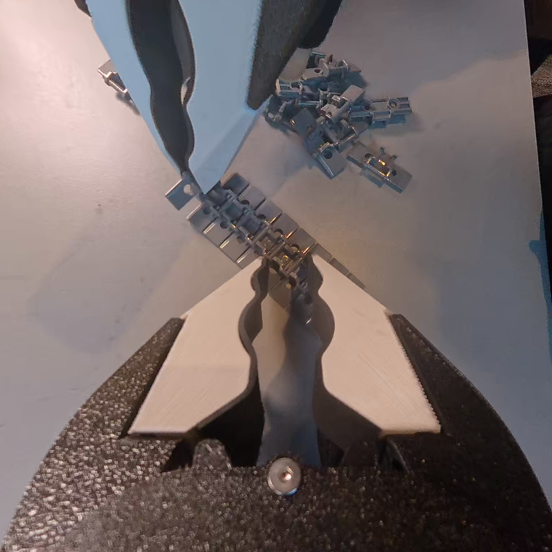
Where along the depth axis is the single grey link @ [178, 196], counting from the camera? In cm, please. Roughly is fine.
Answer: Roughly 16 centimetres.
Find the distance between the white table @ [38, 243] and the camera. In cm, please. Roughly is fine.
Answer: Roughly 16 centimetres.
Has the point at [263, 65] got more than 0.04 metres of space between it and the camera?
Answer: yes
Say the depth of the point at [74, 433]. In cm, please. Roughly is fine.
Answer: About 6 centimetres from the camera.
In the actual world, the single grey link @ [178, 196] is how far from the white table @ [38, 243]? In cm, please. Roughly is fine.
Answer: My estimate is 7 centimetres.
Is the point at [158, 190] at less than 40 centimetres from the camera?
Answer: yes
